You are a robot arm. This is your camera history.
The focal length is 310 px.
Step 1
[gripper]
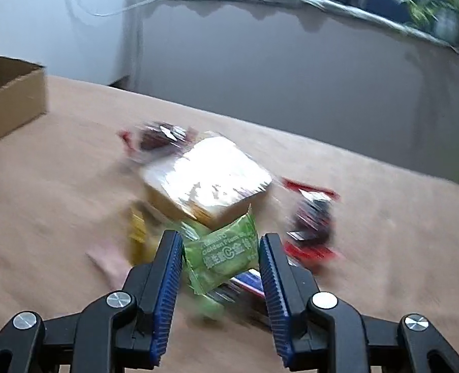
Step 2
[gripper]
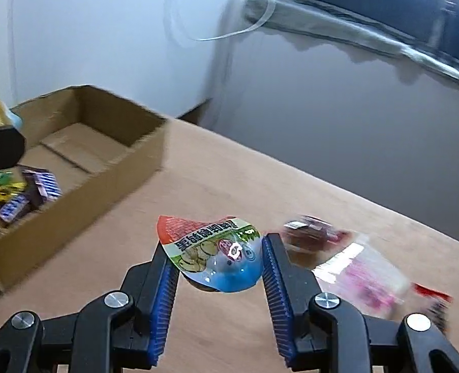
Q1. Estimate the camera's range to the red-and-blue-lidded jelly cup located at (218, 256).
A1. Around 10.5 cm.

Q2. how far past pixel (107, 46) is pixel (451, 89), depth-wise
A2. Around 17.4 cm.

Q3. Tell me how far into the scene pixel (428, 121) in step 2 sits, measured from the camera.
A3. Around 66.8 cm.

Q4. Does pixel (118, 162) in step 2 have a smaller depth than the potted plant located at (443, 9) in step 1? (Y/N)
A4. Y.

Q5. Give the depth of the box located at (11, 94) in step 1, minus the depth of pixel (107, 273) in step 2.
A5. 3.8 cm.

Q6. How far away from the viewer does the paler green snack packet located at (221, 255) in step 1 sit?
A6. Around 12.6 cm.

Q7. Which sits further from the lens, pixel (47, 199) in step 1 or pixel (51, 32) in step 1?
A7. Pixel (51, 32) in step 1.

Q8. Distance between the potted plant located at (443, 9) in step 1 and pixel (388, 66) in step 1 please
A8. Around 22.3 cm.

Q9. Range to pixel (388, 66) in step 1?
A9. Around 68.2 cm.

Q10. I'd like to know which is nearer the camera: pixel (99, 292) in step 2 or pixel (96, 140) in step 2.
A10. Pixel (99, 292) in step 2.

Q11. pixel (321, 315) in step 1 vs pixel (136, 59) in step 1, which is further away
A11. Pixel (136, 59) in step 1.

